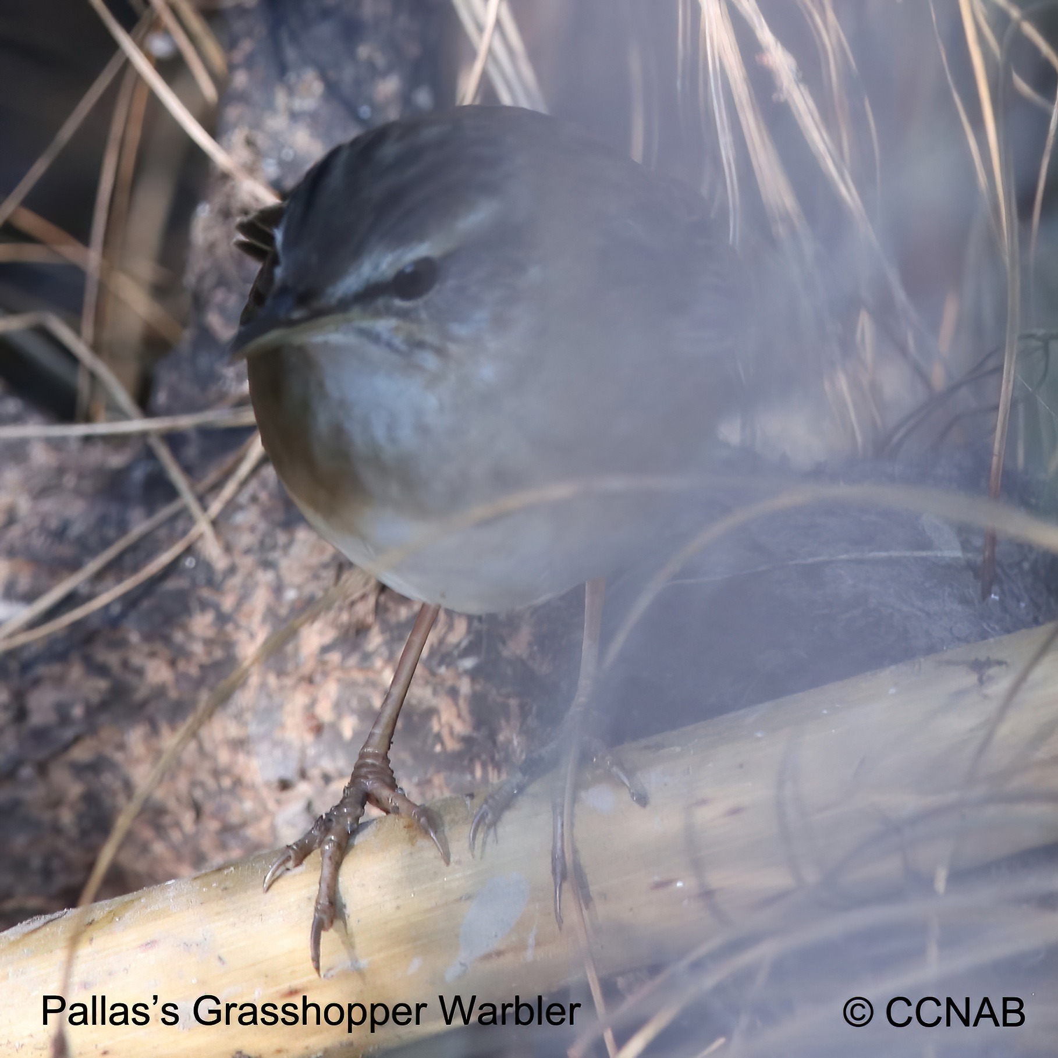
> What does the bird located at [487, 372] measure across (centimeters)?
5.1 centimetres.
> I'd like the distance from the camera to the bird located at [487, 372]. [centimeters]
13.2 centimetres.
